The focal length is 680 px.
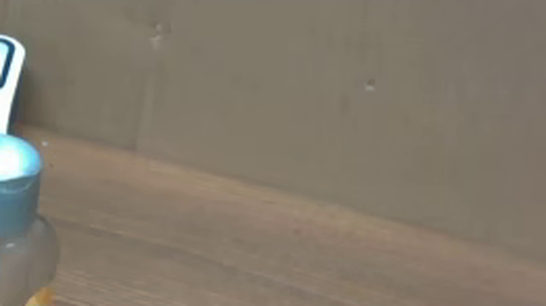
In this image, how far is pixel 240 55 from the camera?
0.609 m

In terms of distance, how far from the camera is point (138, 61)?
2.032 ft

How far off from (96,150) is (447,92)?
0.315 meters

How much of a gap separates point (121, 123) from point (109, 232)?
0.562 feet

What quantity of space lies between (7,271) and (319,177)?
0.448 meters

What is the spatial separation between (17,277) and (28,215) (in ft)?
0.070

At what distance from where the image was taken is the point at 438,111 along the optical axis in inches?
24.05

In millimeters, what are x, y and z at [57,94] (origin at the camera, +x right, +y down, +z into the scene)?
(-210, -58, 639)

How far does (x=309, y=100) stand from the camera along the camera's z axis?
0.617 meters

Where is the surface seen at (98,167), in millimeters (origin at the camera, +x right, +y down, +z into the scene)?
(-158, 13, 597)

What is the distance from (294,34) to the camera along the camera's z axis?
0.599 m

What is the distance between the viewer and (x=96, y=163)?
0.605m

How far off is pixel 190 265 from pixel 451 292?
0.205 metres

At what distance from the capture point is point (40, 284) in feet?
0.730

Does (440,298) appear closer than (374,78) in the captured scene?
Yes

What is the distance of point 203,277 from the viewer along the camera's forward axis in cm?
47.3

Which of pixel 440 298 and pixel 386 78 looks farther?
pixel 386 78

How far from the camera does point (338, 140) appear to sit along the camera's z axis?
2.060ft

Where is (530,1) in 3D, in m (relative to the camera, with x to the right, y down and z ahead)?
(0.196, -0.118, 0.575)

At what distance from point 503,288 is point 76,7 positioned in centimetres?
43.7
